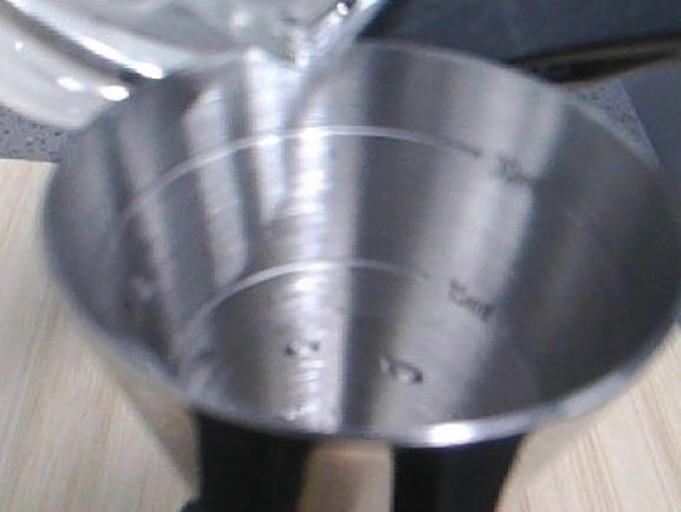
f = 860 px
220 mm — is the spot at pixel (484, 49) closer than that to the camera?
yes
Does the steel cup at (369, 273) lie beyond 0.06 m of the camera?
yes
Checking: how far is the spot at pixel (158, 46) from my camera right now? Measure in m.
around 0.092 m
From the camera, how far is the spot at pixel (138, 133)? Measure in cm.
around 8.2 cm
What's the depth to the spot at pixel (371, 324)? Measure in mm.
around 110 mm
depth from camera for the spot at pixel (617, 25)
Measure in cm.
around 9.4 cm
